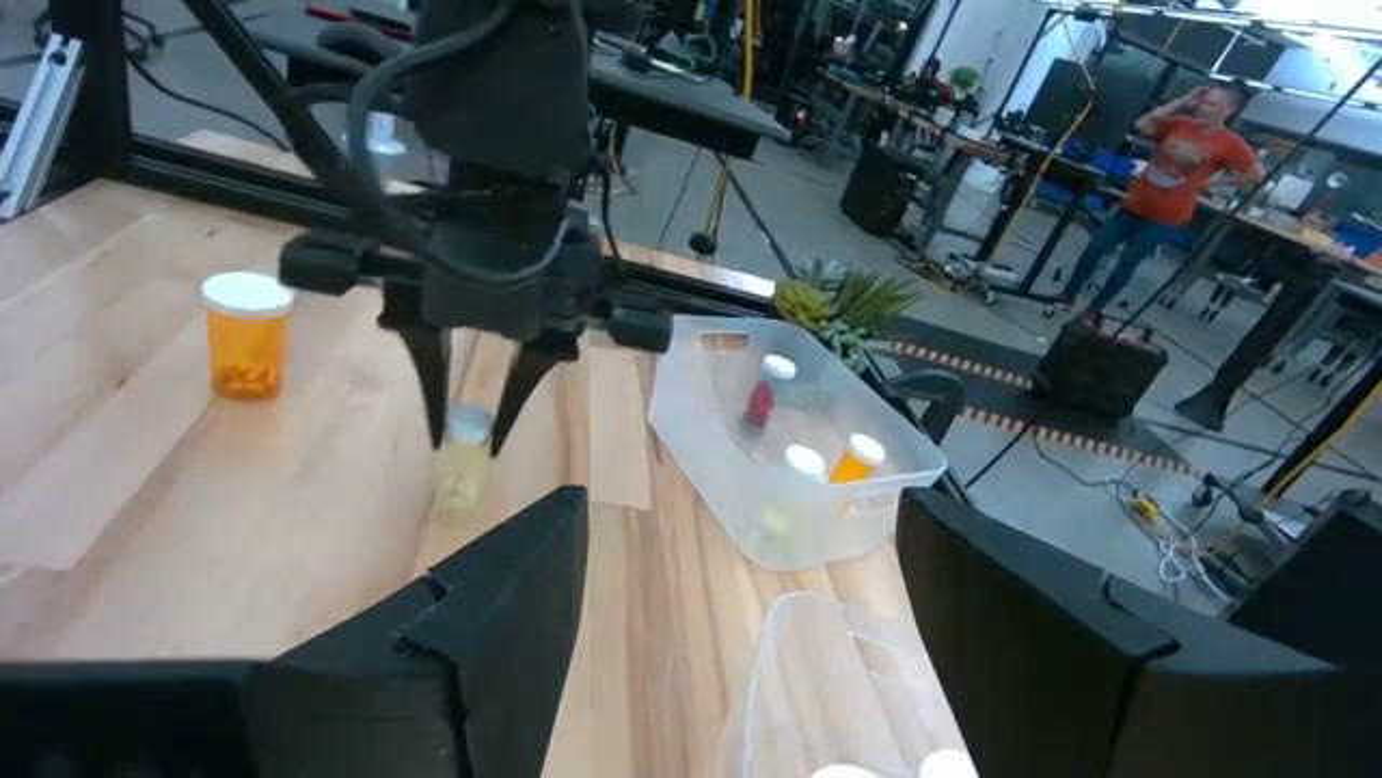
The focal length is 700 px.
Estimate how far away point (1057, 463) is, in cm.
302.5
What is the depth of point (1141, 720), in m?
0.06
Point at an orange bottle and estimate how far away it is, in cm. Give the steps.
Position in the image: (249, 331)
Endpoints: (247, 271), (247, 398)
Apparent size = 398 - 271 = 127 px
True size ~ 7.6 cm
Depth = focal length * true size / apparent size = 700 * 7.6 / 127 = 41.9 cm
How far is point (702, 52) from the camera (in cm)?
142.9
